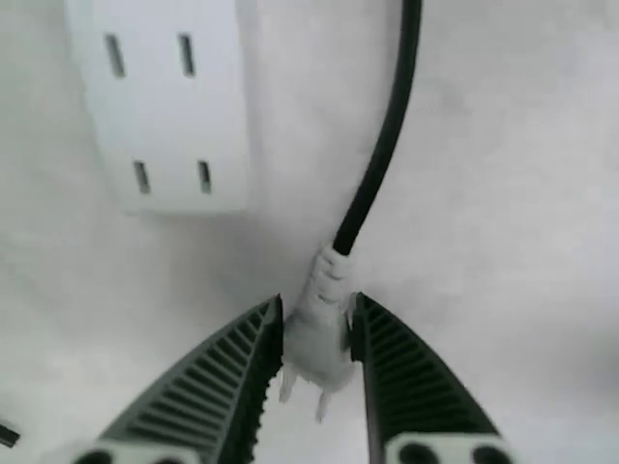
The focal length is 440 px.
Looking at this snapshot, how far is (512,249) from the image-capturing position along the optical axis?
125mm

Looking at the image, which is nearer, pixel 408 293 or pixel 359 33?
pixel 359 33

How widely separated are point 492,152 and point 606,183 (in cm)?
3.2

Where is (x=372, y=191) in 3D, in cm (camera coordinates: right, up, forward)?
(1.9, 1.0, 11.6)

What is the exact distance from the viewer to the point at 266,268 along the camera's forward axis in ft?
0.431

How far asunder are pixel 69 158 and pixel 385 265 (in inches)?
3.58

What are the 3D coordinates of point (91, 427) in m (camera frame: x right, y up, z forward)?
(-0.088, -0.084, 0.186)

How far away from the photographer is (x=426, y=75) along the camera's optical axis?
0.101m

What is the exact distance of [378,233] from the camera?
124 millimetres

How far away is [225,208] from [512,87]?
0.077 meters

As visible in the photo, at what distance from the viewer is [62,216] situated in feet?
0.404

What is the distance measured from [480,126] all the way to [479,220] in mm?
27

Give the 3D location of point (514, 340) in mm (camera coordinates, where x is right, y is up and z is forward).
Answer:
(70, -37, 145)

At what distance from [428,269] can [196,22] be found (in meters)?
0.090

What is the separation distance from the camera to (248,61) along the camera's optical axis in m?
0.101

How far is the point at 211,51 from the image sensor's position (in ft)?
0.329

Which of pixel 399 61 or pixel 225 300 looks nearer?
pixel 399 61

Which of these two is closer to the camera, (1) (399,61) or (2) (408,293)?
(1) (399,61)

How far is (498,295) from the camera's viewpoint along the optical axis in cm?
13.4

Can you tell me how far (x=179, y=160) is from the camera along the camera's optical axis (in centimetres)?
11.5

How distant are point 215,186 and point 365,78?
0.156 feet
